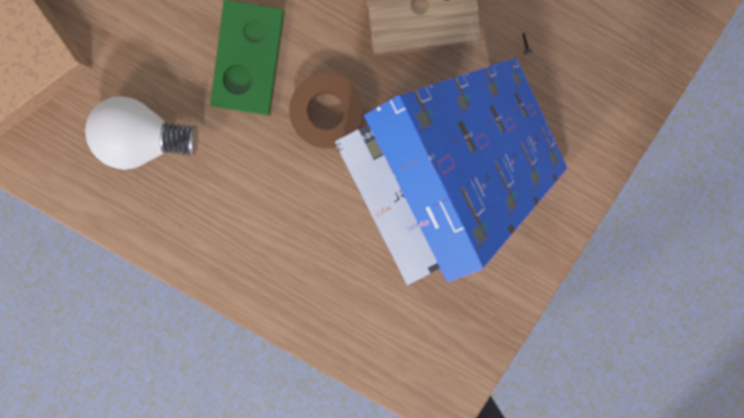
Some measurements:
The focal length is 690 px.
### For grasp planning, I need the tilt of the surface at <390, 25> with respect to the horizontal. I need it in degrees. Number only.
0

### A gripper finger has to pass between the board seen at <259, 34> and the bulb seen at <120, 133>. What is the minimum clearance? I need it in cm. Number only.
2.4

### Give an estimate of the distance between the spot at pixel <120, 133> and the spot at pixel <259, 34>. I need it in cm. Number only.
14.4

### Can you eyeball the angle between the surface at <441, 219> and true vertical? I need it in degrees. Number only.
61

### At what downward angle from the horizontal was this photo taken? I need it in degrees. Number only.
87

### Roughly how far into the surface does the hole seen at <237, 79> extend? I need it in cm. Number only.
0.8

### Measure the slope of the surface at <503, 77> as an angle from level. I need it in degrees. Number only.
61

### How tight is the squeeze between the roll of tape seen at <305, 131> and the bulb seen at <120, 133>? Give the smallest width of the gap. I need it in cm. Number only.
7.7

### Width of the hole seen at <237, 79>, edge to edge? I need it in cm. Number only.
2.5

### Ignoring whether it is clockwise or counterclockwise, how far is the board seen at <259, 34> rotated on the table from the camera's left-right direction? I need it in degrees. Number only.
81

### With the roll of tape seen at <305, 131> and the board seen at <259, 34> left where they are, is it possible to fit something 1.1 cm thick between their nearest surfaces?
Yes.

